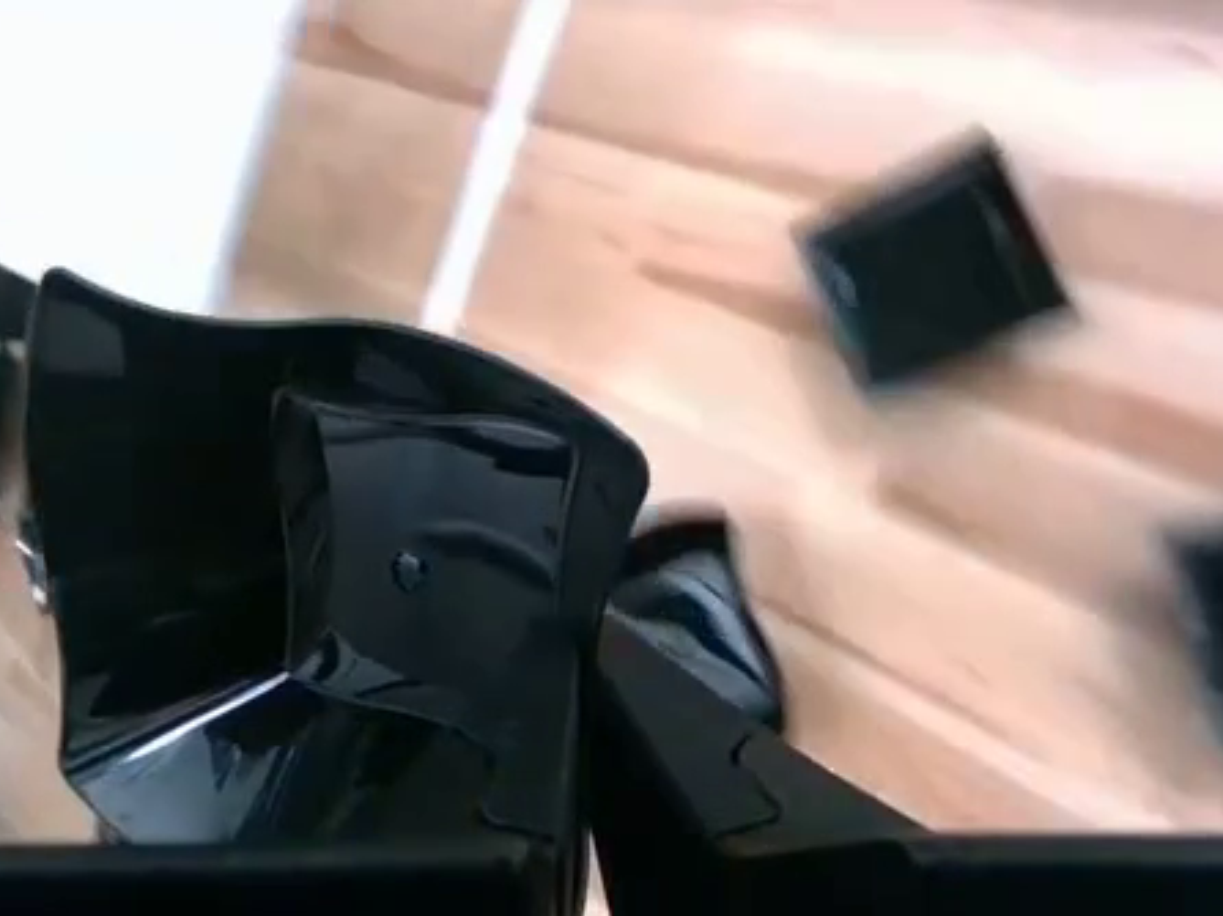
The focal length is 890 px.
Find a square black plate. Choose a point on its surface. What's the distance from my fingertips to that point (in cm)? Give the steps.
Where the fingertips would meet: pixel (585, 644), depth ≈ 10.9 cm
Square black plate: pixel (925, 259), depth ≈ 27.5 cm
Forward = object depth - fingertip depth = 27.5 - 10.9 = 16.6 cm
Right of the fingertips ≈ 12.2 cm
Down from the fingertips ≈ -9.1 cm
Distance = sqrt(forward^2 + right^2 + down^2) = sqrt(16.6^2 + 12.2^2 + (-9.1)^2) = 22.5 cm
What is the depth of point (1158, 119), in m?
0.253
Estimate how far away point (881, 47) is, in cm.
29.5
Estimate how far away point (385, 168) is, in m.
0.414
